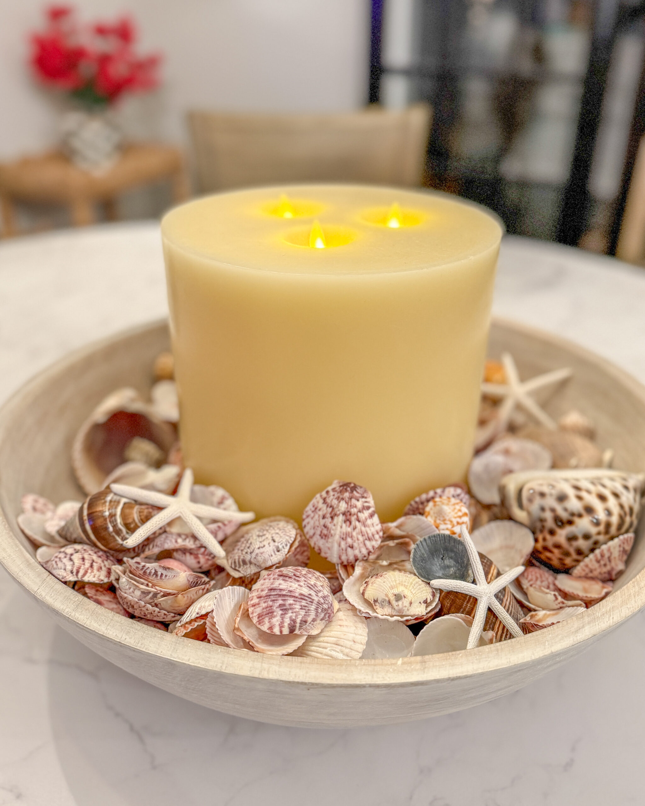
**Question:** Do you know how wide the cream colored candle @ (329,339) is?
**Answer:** roughly 15.9cm

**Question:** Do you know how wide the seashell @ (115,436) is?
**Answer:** roughly 5.4cm

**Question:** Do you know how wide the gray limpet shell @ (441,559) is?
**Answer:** roughly 2.5cm

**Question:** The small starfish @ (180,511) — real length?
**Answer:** roughly 6.1cm

